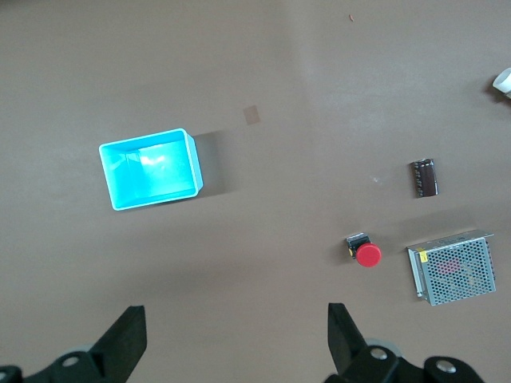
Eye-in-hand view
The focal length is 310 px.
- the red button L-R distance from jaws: 182 millimetres to the right
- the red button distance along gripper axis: 313 millimetres
